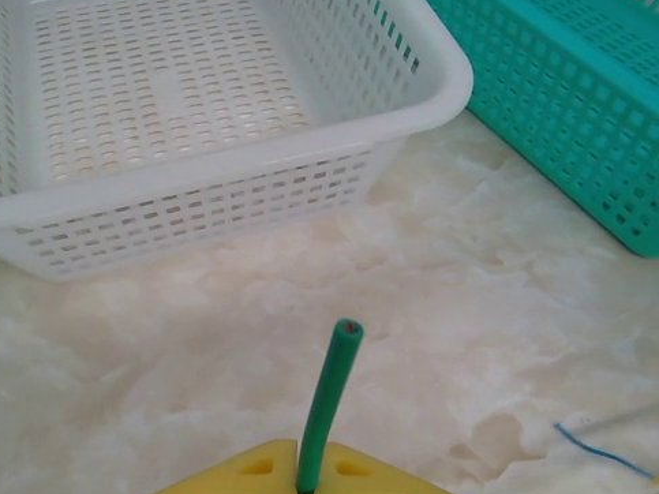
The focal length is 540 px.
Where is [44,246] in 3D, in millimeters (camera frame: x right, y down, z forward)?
(-131, 0, 239)

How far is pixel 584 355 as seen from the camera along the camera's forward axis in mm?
288

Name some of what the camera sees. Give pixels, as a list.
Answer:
- white basket (187, 202)

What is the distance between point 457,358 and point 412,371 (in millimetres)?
26

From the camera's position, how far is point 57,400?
254 mm

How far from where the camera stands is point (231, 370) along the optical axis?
27.0 cm

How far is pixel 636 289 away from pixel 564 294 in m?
0.04

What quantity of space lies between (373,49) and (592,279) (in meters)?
0.18

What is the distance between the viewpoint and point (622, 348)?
29.2 centimetres

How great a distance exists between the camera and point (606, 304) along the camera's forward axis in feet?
1.01

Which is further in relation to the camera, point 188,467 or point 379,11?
point 379,11

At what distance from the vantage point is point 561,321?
0.981 feet

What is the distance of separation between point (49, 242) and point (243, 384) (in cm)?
11.4

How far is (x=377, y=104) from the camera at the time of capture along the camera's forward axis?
0.31 metres

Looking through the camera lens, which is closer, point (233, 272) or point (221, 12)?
point (233, 272)

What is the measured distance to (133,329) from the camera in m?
0.28

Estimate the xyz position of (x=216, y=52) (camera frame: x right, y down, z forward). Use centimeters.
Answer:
(-8.5, -14.5, 40.4)
